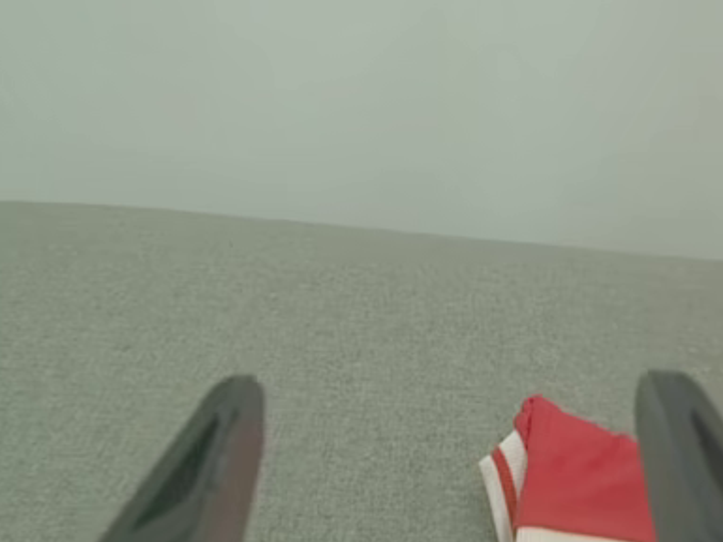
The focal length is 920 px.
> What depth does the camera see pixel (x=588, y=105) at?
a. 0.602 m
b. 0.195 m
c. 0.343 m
a
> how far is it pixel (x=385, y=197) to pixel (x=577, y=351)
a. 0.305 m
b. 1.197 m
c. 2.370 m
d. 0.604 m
a
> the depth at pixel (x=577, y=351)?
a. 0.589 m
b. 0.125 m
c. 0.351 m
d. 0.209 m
c
